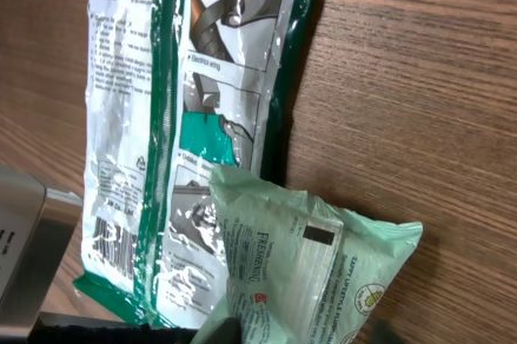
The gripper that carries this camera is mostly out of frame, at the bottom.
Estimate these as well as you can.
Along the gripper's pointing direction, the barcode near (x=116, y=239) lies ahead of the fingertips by 12.8 cm.
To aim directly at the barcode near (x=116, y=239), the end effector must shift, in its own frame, down.
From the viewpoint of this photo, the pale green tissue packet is 13.2 cm away.
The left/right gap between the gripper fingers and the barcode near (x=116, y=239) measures 11.6 cm to the left.
